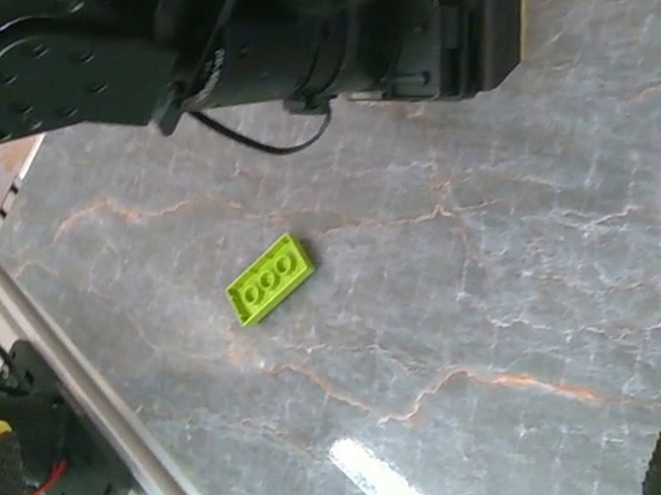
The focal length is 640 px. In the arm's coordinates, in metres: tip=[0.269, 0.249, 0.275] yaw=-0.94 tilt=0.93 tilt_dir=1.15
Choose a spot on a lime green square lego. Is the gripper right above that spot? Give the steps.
Lime green square lego: pixel (283, 266)
Spot straight below the gripper: (640, 429)
Gap right in the image ≈ -0.204 m
Gap up in the image ≈ 0.104 m
Image right, in the arm's axes = (cos(yaw), sin(yaw)) = (cos(-0.94), sin(-0.94)) = (0.590, -0.808)
Image up, in the arm's axes = (-sin(yaw), cos(yaw)) = (0.808, 0.590)
Move = gap right * image right + gap up * image up = -0.204 * (0.590, -0.808) + 0.104 * (0.808, 0.590) = (-0.036, 0.226) m
New position = tip + move = (0.269, 0.249) + (-0.036, 0.226) = (0.233, 0.475) m
Distance to move = sqrt((-0.036)^2 + 0.226^2) = 0.229 m
Lined up (within 0.02 m)? 0.229 >= 0.02, so no
